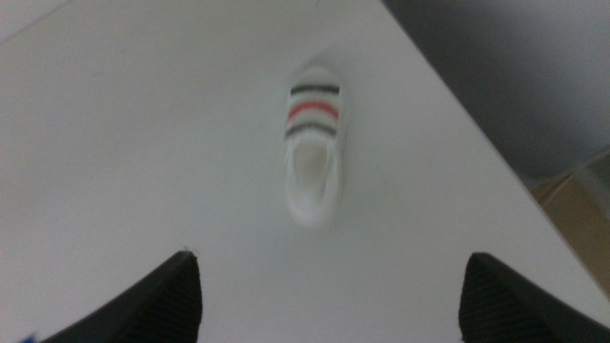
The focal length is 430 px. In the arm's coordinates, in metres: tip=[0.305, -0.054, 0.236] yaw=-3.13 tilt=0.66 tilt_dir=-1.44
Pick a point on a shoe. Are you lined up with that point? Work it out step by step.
Shoe: pixel (313, 143)
Where the gripper would land if lowered vertically: (339, 303)
Offset right in the picture ≈ -0.017 m
Offset up in the picture ≈ 0.116 m
Picture right, in the arm's axes = (cos(yaw), sin(yaw)) = (cos(-3.13), sin(-3.13)) = (-1.000, -0.012)
Picture up, in the arm's axes = (-sin(yaw), cos(yaw)) = (0.012, -1.000)
Move = offset right × picture right + offset up × picture up = -0.017 × (-1.000, -0.012) + 0.116 × (0.012, -1.000) = (0.018, -0.116) m
Target = tip + move = (0.305, -0.054) + (0.018, -0.116) = (0.323, -0.170) m
Length of the move = √(0.018² + (-0.116)²) = 0.117 m
Lined up (within 0.02 m)? 0.117 ≥ 0.02, so no
